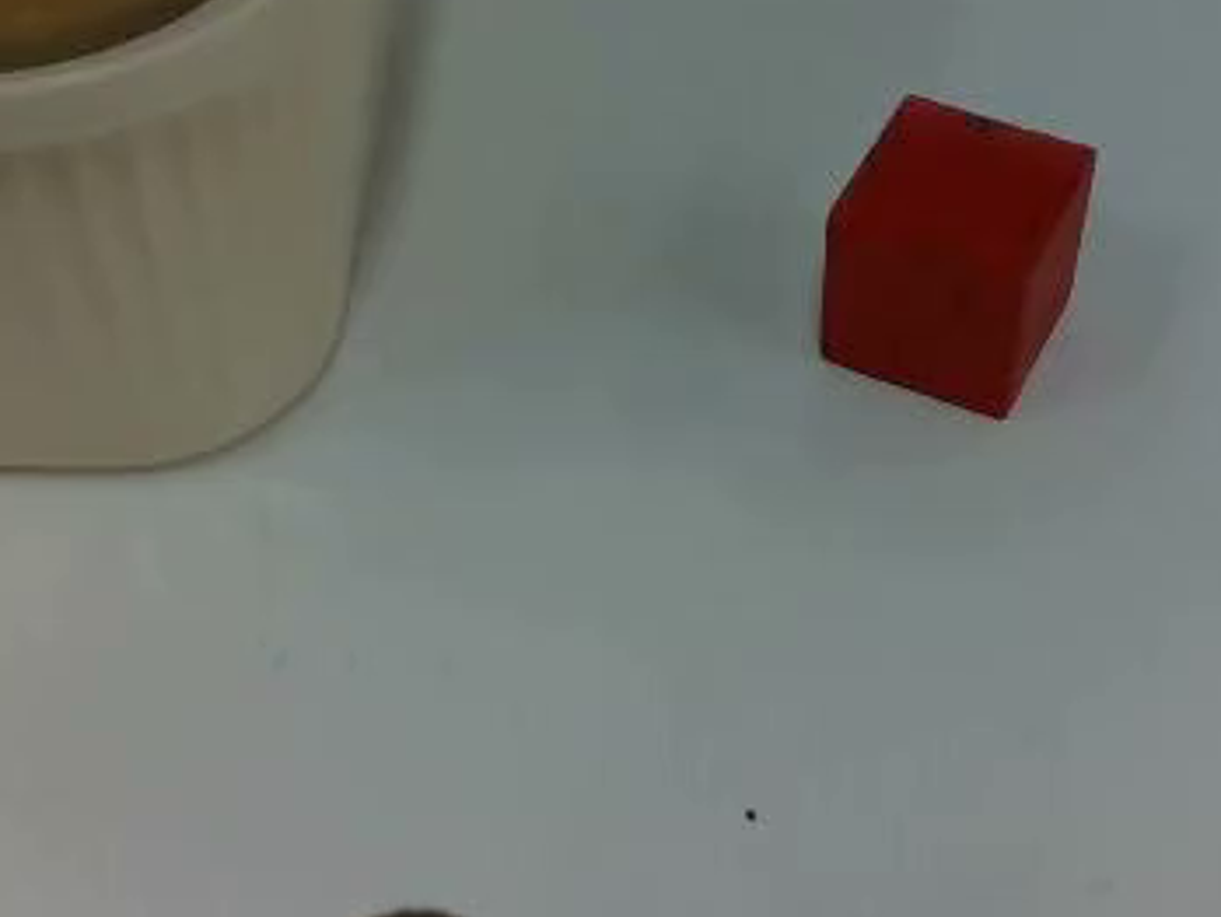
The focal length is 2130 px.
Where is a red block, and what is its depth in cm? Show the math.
Location: (960, 253)
Endpoints: (909, 390), (991, 119)
Size in the image = sqrt((991 - 909)^2 + (390 - 119)^2) = 283 px
Real size ≈ 6.8 cm
Depth = focal length * real size / size in the image = 2130 * 6.8 / 283 = 51.2 cm
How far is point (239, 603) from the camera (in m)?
0.491
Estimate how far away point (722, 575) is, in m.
0.491
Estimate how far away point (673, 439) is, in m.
0.518
